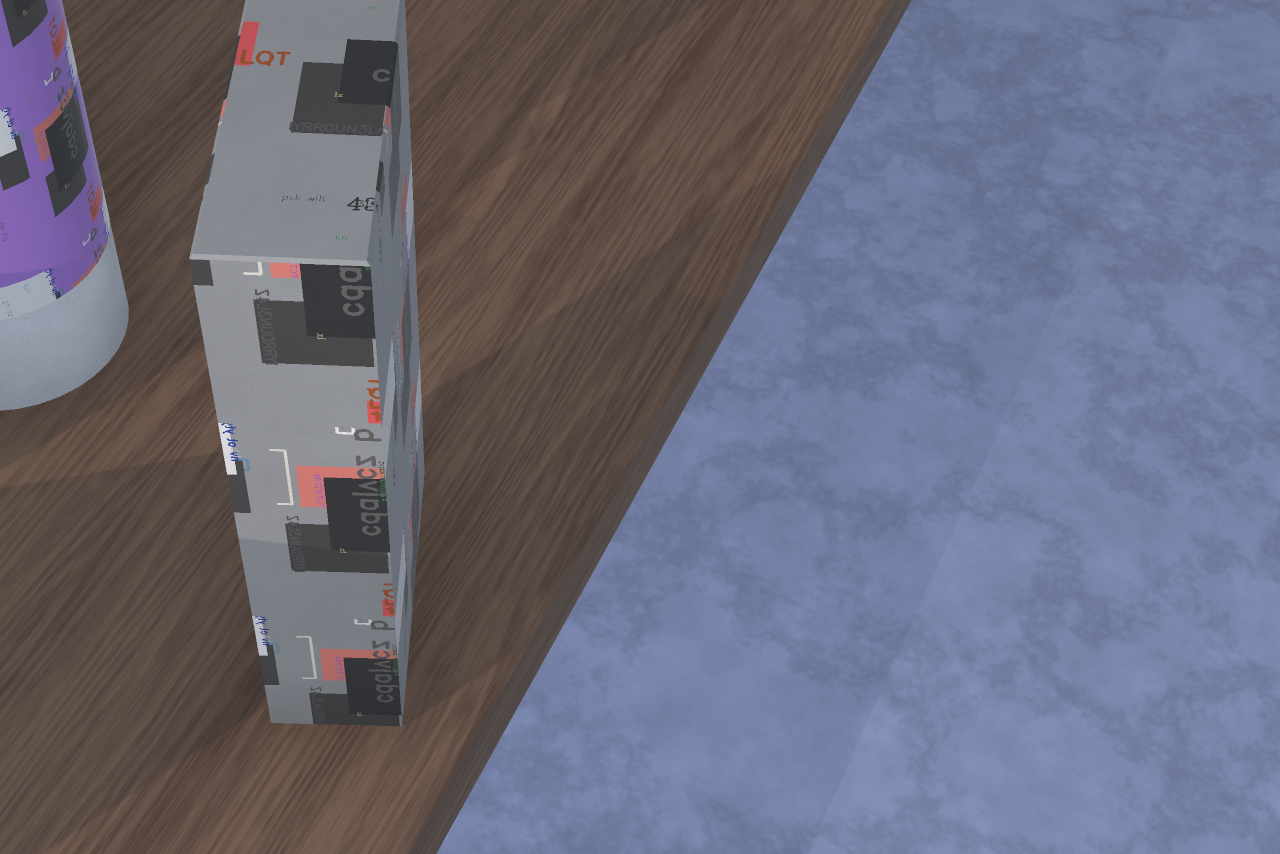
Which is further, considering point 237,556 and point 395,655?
point 237,556

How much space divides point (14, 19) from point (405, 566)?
0.18 m

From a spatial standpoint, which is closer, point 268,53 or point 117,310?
point 268,53

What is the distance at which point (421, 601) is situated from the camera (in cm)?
52.8

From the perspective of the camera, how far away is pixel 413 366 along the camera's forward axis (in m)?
0.49

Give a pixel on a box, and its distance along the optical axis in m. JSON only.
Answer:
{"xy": [318, 349], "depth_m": 0.380}

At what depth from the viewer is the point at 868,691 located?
1.61 metres

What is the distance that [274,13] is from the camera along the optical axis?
411 millimetres

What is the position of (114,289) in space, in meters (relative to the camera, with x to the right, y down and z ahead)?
(-0.168, -0.044, 0.571)

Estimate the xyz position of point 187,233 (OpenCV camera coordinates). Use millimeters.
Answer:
(-157, -67, 620)

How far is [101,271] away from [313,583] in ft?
0.54

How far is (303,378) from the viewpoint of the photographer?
0.39 meters

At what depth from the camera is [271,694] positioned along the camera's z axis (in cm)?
48.6

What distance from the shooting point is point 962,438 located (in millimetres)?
1817

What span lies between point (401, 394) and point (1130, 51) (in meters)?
1.98

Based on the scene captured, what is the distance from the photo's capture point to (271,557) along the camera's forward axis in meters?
0.44

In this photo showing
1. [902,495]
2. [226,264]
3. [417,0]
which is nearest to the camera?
[226,264]

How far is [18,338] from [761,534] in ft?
4.02
